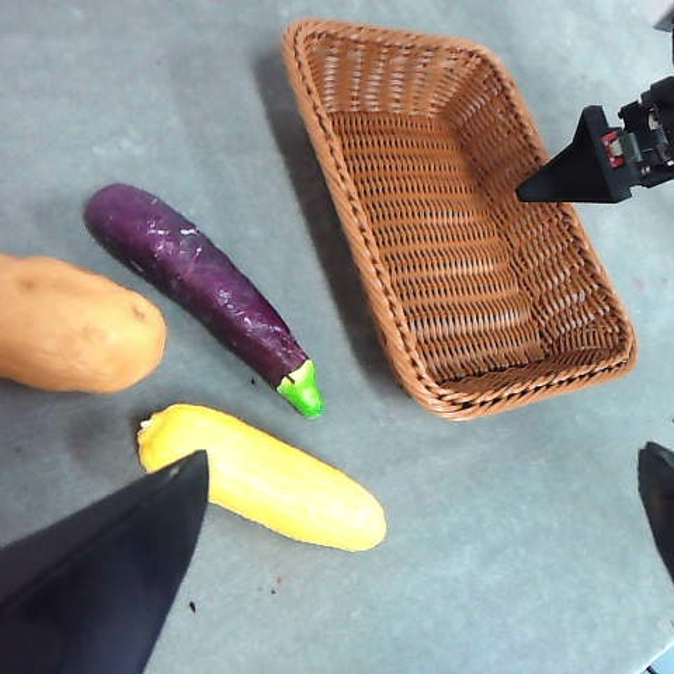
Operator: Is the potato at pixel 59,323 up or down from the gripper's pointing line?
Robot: Down.
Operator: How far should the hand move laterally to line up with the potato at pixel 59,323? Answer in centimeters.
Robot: Left 16.3 centimeters.
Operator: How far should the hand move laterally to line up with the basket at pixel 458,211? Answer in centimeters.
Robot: Right 2.6 centimeters.
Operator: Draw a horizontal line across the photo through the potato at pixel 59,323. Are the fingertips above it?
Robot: No.
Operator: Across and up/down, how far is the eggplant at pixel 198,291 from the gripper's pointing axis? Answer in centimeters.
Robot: Left 12.3 centimeters, down 2.6 centimeters.
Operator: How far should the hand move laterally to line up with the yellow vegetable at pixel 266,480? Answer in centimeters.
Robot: Left 7.7 centimeters.
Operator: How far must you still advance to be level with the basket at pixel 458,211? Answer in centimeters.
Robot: Approx. 40.1 centimeters.
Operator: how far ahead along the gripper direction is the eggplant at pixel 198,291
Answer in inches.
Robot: Approx. 8.6 inches.
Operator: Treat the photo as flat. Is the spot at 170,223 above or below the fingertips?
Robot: Above.
